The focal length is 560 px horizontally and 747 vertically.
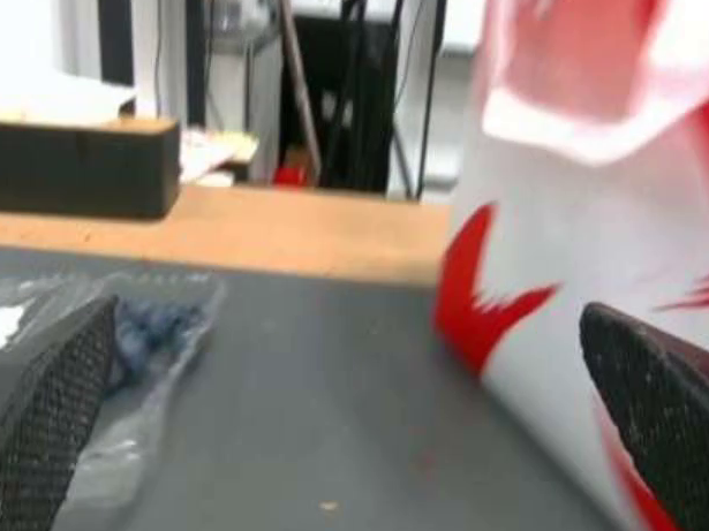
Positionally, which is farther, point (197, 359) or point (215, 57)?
point (215, 57)

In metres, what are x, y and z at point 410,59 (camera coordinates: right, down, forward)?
(0.245, -0.689, 2.574)

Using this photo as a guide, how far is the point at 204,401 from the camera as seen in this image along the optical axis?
1.186 feet

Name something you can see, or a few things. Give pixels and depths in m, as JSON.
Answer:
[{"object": "container", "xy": [148, 334], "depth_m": 0.375}, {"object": "bag", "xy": [666, 161], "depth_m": 0.256}]

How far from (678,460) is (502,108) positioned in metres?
0.20

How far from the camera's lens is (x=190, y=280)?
504 mm

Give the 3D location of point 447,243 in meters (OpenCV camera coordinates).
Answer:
(0.070, -0.011, 0.438)

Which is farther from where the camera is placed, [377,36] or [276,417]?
[377,36]

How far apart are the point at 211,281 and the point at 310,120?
84.10 inches

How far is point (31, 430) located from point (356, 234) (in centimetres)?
57.4

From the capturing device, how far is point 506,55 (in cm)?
29.9

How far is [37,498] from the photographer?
0.265ft

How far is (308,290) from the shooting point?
1.686 ft

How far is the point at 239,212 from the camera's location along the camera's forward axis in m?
0.67

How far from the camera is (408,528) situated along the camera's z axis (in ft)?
0.96

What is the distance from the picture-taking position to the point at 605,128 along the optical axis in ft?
0.78

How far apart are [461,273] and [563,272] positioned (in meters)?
0.10
